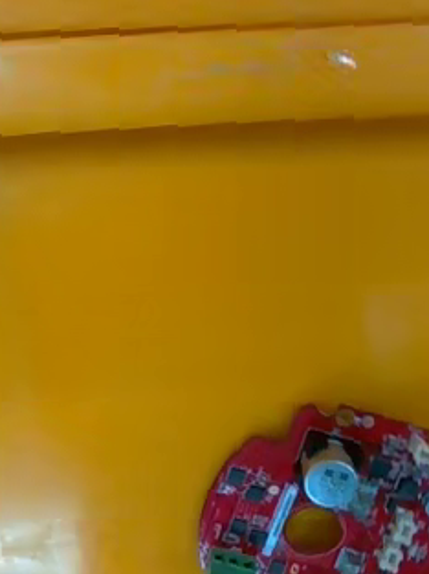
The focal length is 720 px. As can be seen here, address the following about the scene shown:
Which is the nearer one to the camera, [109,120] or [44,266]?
[109,120]

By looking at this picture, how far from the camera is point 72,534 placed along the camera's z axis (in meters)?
0.229

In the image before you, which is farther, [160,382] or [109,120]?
[160,382]

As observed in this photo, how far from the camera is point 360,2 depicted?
0.129 metres

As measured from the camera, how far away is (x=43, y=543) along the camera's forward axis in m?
0.229

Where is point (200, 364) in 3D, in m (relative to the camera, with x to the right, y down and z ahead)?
(-0.004, 0.023, 0.215)

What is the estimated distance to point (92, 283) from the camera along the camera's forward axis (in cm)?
20.3

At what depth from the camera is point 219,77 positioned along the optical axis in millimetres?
129

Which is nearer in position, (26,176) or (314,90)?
(314,90)

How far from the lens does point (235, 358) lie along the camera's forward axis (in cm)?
21.6

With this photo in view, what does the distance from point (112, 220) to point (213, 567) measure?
0.379ft

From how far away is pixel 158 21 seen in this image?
125 mm

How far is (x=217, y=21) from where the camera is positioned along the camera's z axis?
4.98 inches

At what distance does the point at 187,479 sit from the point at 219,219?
85 mm

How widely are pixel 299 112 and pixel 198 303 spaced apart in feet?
0.284

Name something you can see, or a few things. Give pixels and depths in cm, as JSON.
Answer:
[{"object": "circuit board", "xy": [371, 551], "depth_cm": 23.2}]

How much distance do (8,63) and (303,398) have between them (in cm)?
13.7

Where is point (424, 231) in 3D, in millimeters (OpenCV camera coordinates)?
(60, -15, 211)
